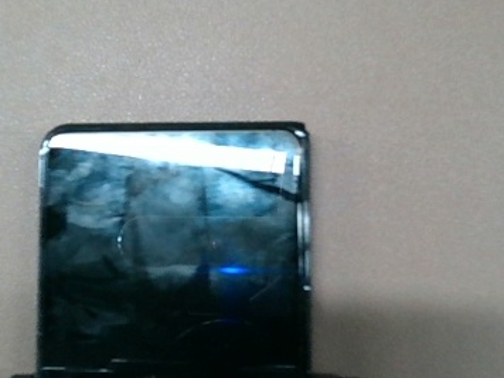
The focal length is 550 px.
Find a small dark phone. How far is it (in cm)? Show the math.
Pixel: (174, 348)
Edge pixels: (40, 328), (309, 328)
Size in the image = 309 - 40 = 269 px
Actual size ≈ 6.9 cm
Depth = focal length × actual size / size in the image = 550 × 6.9 / 269 = 14.1 cm
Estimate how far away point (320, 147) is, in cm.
15.3
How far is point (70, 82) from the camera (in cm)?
15.6
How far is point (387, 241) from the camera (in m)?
0.151
